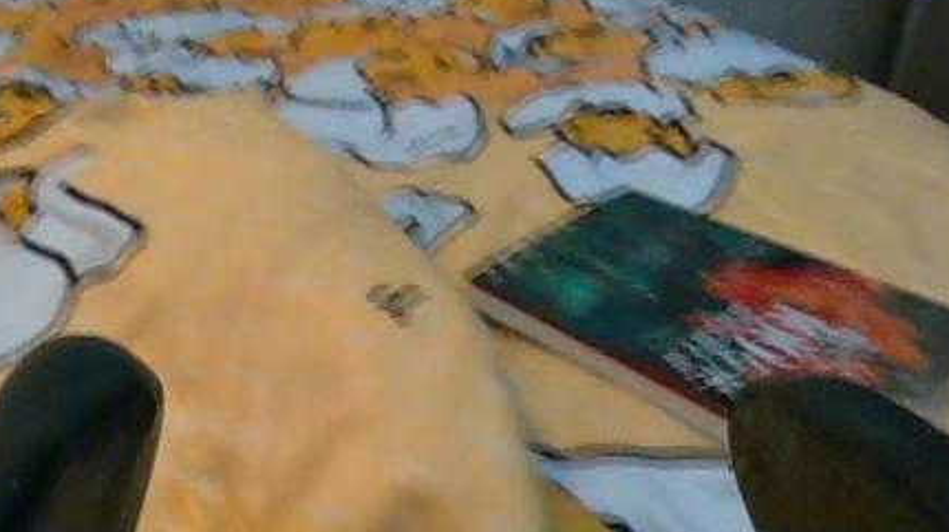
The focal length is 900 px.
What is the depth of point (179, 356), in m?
0.40
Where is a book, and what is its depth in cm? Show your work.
Location: (683, 307)
Opposite edges: (505, 251), (936, 409)
Span in the image = sqrt((936 - 505)^2 + (409 - 251)^2) = 459 px
True span ≈ 20.6 cm
Depth = focal length * true span / span in the image = 900 * 20.6 / 459 = 40.4 cm
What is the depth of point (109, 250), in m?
0.47
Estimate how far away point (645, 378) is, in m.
0.39
